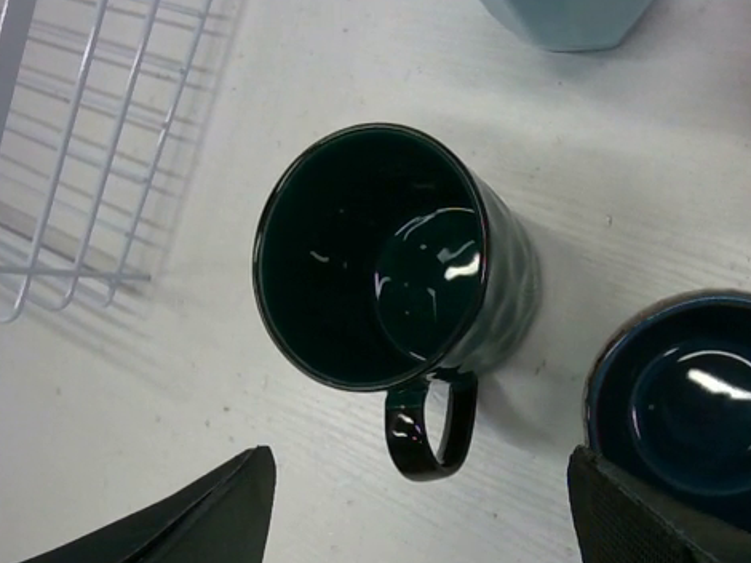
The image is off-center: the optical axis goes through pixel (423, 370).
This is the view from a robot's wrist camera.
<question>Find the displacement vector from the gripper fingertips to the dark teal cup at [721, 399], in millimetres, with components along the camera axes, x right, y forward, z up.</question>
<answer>(113, 85, 7)</answer>
